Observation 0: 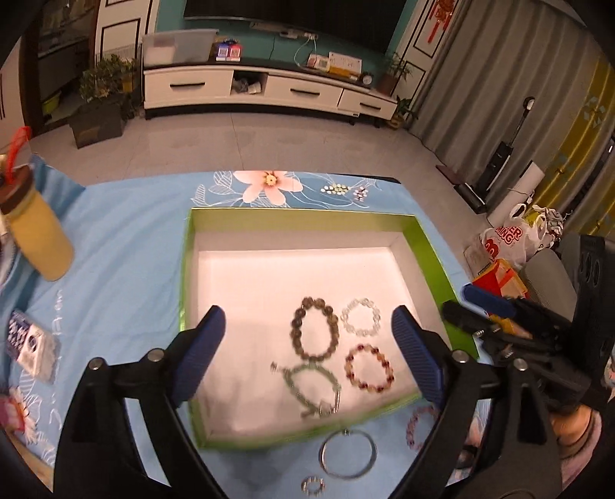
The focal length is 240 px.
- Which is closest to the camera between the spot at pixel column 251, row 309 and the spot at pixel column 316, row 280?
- The spot at pixel column 251, row 309
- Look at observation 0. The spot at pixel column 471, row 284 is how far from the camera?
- Approx. 7.2 in
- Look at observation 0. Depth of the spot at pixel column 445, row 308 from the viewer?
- Approx. 6.0 in
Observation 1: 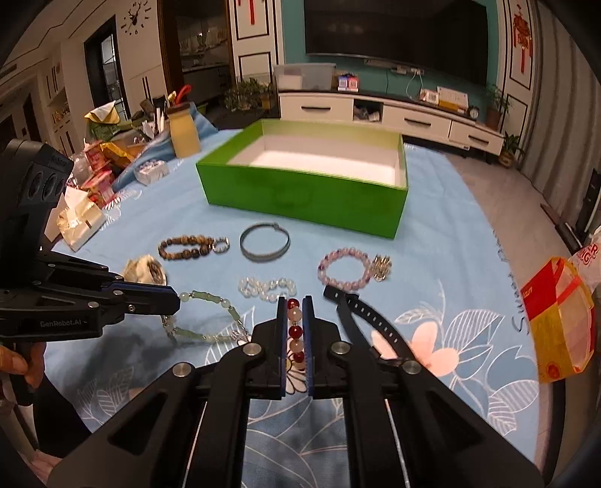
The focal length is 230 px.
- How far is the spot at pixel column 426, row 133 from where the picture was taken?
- Approx. 60.1 in
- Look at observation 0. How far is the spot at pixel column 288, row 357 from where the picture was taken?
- Approx. 8.5 in
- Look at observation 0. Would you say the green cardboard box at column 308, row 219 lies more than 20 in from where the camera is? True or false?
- False
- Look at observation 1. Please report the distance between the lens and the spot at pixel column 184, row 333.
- Approx. 7.1 in
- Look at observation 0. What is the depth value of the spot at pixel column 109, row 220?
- Approx. 9.5 in
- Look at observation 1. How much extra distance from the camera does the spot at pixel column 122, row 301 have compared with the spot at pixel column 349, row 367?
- Approx. 1.7 in
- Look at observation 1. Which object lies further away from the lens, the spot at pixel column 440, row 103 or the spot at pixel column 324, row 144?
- The spot at pixel column 440, row 103
